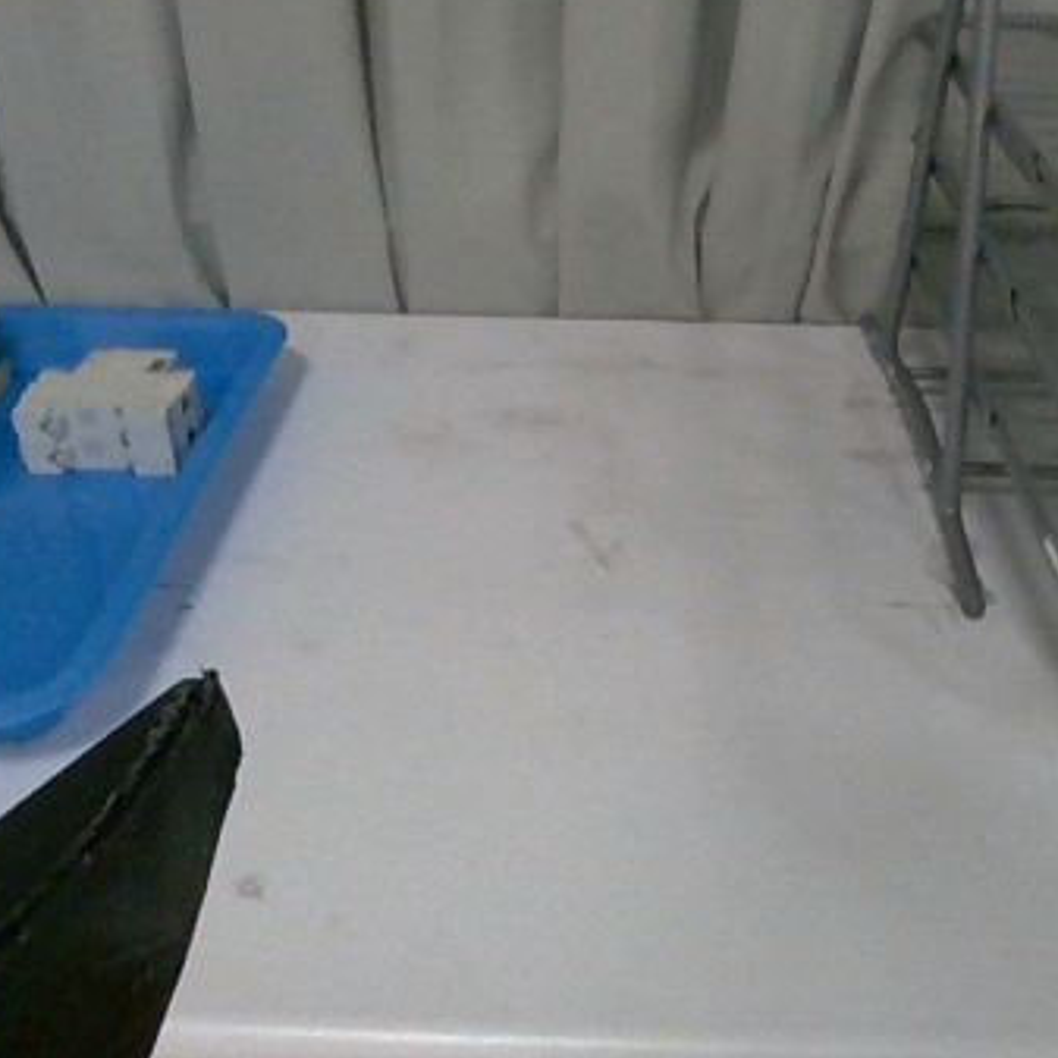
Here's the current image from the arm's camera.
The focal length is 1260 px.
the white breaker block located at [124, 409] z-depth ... 23.2 in
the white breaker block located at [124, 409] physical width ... 3.4 in
